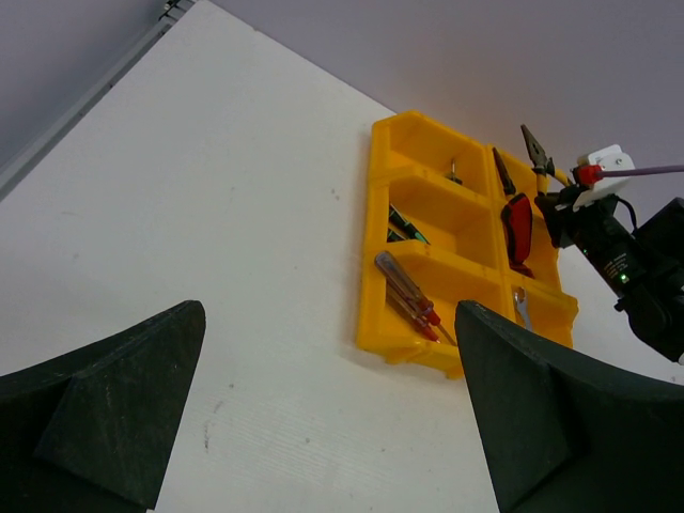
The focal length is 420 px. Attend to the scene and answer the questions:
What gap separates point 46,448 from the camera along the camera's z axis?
0.072 m

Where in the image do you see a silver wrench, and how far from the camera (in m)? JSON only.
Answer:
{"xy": [523, 309], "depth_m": 0.524}

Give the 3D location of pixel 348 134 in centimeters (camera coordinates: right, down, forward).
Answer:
(0.6, -19.5, 63.6)

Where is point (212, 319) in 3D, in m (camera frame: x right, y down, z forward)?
(-0.134, 0.058, 0.422)

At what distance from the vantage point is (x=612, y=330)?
712mm

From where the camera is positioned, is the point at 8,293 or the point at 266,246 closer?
the point at 8,293

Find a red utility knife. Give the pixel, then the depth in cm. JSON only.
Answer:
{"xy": [518, 230], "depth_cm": 57.9}

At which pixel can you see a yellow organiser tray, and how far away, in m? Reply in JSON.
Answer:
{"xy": [372, 278], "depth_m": 0.481}

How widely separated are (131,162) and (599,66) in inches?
25.06

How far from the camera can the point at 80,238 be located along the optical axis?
39.9 centimetres

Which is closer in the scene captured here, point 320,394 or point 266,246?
point 320,394

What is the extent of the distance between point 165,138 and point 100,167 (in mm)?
82

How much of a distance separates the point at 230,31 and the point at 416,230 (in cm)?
41.0

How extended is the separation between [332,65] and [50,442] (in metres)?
0.696

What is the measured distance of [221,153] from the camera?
517 millimetres

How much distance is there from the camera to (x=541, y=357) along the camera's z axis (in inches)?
3.52

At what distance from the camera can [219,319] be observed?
425 millimetres

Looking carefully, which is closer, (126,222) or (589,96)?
(126,222)

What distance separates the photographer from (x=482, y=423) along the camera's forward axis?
0.122m

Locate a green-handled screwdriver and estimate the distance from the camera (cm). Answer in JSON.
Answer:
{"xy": [405, 228], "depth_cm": 57.3}

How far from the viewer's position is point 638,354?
2.338ft
